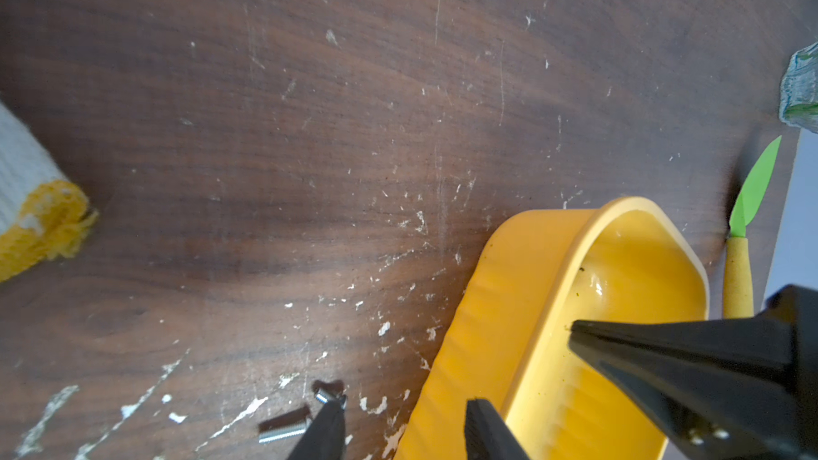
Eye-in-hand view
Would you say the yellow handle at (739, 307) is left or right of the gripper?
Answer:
Right.
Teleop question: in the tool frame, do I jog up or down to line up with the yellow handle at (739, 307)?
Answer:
Down.
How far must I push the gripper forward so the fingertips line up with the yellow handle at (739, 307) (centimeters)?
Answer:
21.0 cm.
